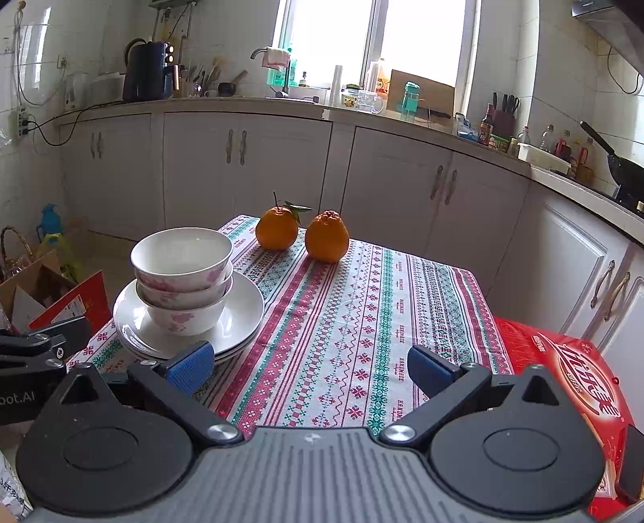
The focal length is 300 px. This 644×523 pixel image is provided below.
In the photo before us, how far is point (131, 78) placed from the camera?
3.330ft

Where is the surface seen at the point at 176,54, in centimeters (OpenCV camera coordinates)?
(-85.8, -127.0, 134.7)

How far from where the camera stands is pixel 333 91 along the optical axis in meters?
1.36

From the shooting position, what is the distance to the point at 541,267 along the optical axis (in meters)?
0.88

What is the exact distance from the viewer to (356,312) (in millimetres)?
444

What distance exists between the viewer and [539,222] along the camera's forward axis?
0.93 meters

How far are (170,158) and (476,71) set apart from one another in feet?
5.36

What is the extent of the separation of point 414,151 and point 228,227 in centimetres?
78.7

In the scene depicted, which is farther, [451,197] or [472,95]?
[472,95]

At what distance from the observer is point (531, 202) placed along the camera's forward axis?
39.25 inches

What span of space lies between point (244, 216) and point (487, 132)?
132.6 cm

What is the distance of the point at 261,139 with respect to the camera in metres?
1.11

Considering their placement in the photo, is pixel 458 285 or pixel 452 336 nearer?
pixel 452 336

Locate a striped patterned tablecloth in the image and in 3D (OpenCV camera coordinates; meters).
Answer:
(354, 313), at (0.049, 0.077, 0.440)

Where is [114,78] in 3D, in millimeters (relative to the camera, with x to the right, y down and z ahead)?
(-1065, -979, 1076)

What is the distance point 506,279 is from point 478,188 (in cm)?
41.0

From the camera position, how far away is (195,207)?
1287 mm
